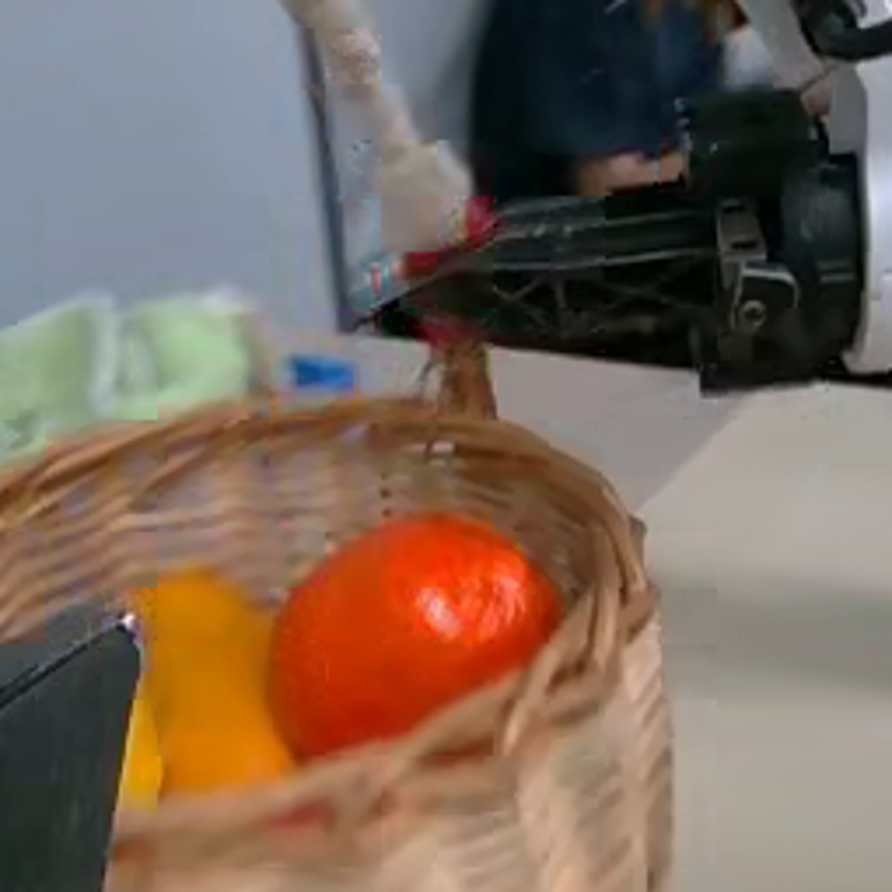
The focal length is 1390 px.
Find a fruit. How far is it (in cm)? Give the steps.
Position in the image: (428, 606)
Opposite edges: (271, 698), (523, 555)
Size in the image = √((523 - 271)² + (698 - 555)²) = 290 px
Actual size ≈ 7.0 cm
Distance = focal length × actual size / size in the image = 1390 × 7.0 / 290 = 33.6 cm
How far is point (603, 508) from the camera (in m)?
0.319
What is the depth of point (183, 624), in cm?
36.1
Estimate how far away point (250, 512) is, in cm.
40.0
